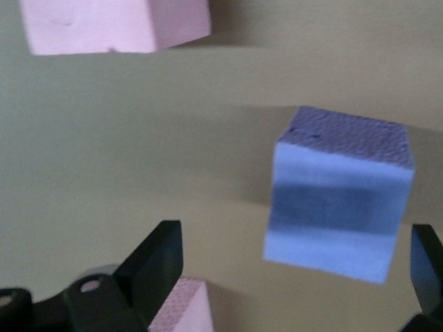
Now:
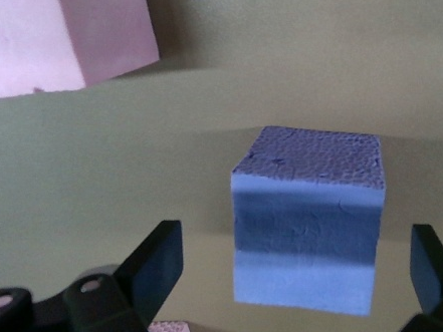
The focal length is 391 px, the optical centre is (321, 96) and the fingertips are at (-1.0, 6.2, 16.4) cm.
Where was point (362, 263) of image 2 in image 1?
[384, 235]
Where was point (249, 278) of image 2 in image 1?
[280, 239]
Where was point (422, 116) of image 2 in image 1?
out of view
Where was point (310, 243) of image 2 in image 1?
[340, 212]
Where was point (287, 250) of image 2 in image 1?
[318, 217]
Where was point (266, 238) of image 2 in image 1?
[300, 204]
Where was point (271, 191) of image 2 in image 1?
[311, 161]
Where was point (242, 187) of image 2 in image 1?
[285, 155]
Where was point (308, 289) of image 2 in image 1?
[333, 254]
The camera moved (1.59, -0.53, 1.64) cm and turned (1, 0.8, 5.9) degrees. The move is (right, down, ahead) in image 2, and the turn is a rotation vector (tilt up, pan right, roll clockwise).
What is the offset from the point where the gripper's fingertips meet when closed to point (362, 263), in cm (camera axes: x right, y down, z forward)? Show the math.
Match in image 1: (384, 235)
Lens distortion: small
Corrected for the turn = (384, 235) rotated by (-1, -0.8, -5.9) degrees = (393, 235)
Shift in x = 393 − 362 = 31 px
Pixels from centre = 393 − 321 = 72 px
Depth = (focal length × move right − pixels from centre × move ahead) / shift = (391 × 1.59 − 72 × 1.64) / 31 = (621.69 − 118.08) / 31 = 503.61 / 31 = 16.2 cm
Right of the camera = (x − centre x) × depth / focal length = (362 − 321) × 16.2 / 391 = 1.7 cm
Down from the camera = (y − centre y) × depth / focal length = (263 − 96) × 16.2 / 391 = 6.9 cm
From the fingertips = (right, down, depth) − fingertips = (1.7, 6.9, 16.2) − (-1.0, 6.2, 16.4) = (2.7, 0.7, -0.2) cm
Between the fingers? maybe
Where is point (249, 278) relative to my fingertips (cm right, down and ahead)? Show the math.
Match in image 1: (280, 239)
Lens distortion: small
Corrected for the turn = (280, 239) rotated by (-1, -0.8, -5.9) degrees = (290, 251)
Shift in x = 290 − 249 = 41 px
Pixels from centre = 290 − 321 = -31 px
Depth = (focal length × move right − pixels from centre × move ahead) / shift = (391 × 1.59 − (-31) × 1.64) / 41 = (621.69 − (-50.84)) / 41 = 672.53 / 41 = 16.4 cm
Right of the camera = (x − centre x) × depth / focal length = (249 − 321) × 16.4 / 391 = -3.0 cm
Down from the camera = (y − centre y) × depth / focal length = (278 − 96) × 16.4 / 391 = 7.6 cm
From the fingertips = (right, down, depth) − fingertips = (-3.0, 7.6, 16.4) − (-1.0, 6.2, 16.4) = (-2.0, 1.4, 0.0) cm
Between the fingers? maybe
